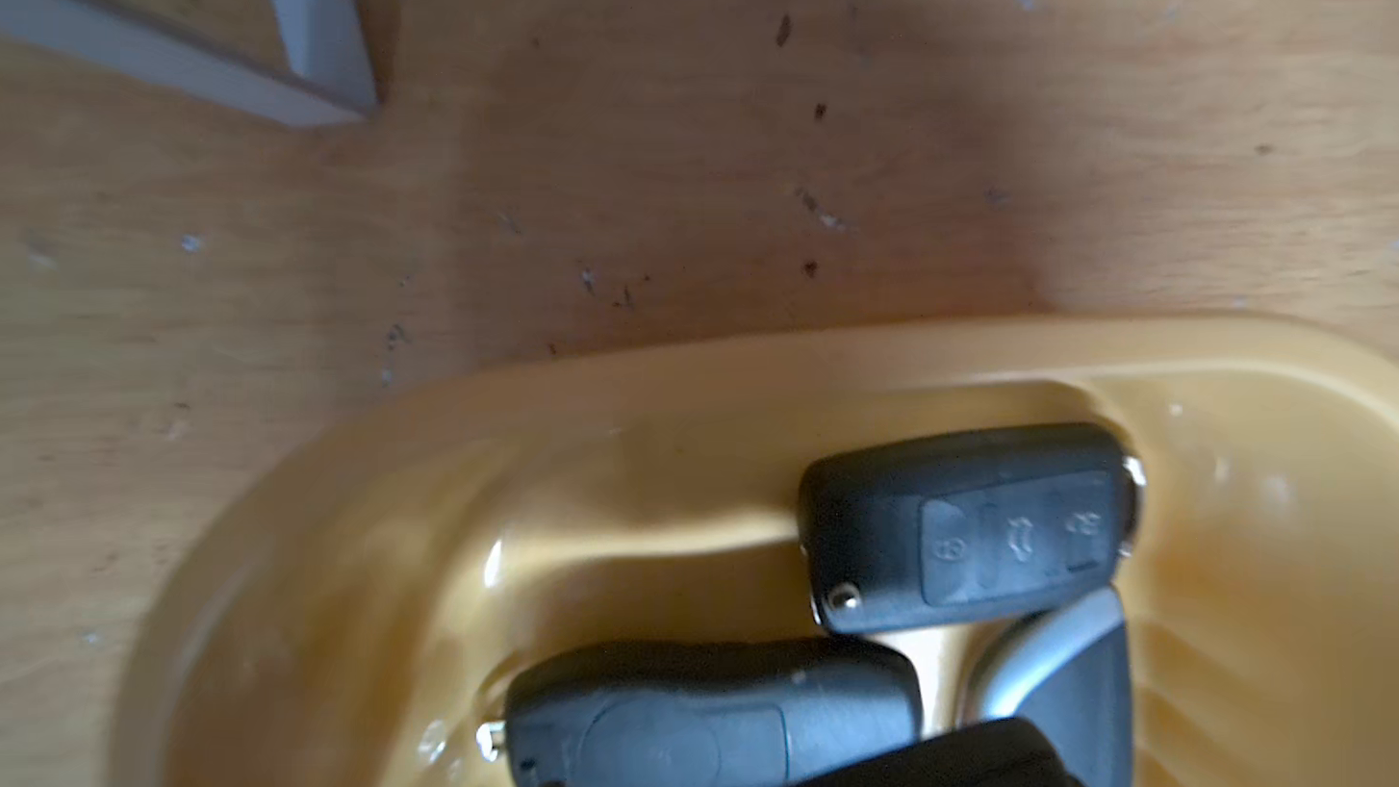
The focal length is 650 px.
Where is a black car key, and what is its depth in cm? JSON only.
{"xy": [981, 523], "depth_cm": 12.0}
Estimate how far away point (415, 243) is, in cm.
11.3
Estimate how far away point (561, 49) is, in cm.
10.9
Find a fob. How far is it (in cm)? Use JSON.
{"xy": [667, 728], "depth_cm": 12.1}
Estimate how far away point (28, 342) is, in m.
0.110
